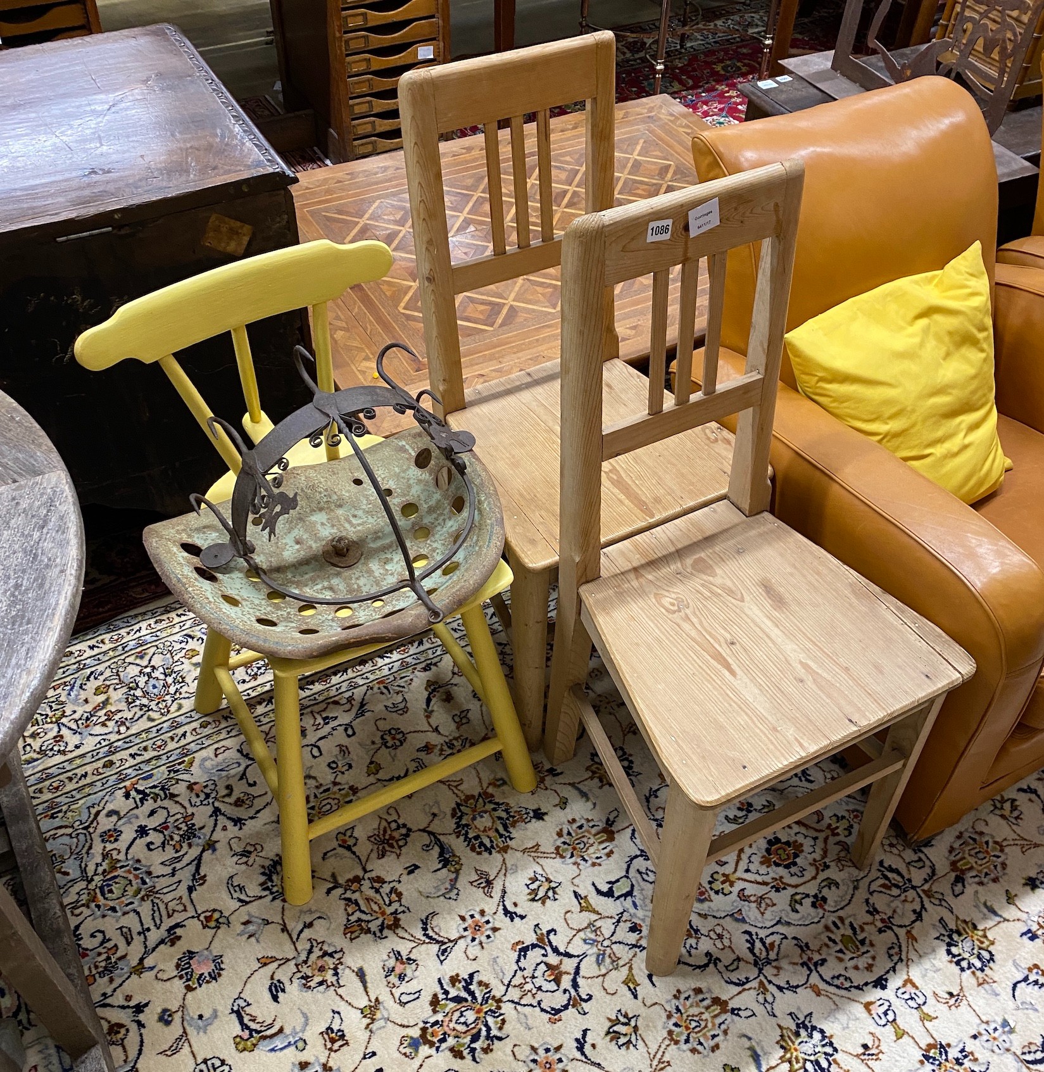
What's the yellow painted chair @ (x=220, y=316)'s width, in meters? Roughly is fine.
0.4 meters.
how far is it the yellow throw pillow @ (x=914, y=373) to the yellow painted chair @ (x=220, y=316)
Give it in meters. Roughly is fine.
0.9 meters.
